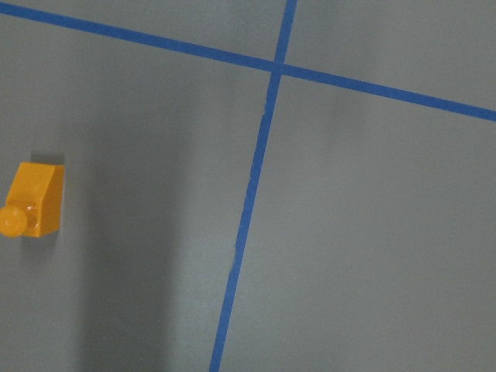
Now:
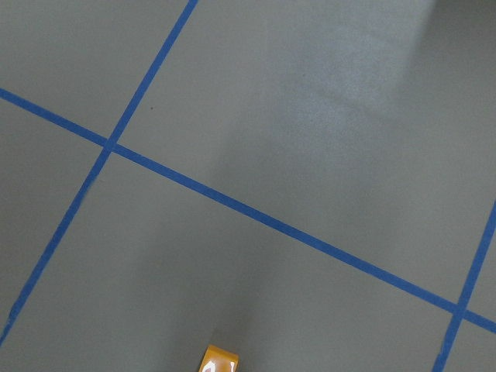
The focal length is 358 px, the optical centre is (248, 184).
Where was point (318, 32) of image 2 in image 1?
out of view
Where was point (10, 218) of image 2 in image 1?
out of view
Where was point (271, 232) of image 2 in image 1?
[63, 31]
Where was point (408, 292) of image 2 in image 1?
[223, 61]
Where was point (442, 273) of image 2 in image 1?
[254, 33]
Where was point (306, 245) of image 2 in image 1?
[104, 36]
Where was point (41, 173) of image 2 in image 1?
out of view
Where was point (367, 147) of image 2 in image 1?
out of view
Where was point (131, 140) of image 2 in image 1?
out of view
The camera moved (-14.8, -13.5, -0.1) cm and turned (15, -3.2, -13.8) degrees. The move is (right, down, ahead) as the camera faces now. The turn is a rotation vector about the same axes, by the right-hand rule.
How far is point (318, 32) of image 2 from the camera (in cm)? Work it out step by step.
In image 1: out of view, so can't triangulate
Depth by eye ≈ 41.1 cm
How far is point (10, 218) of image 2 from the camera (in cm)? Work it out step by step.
In image 1: out of view, so can't triangulate
Depth by eye ≈ 37.4 cm
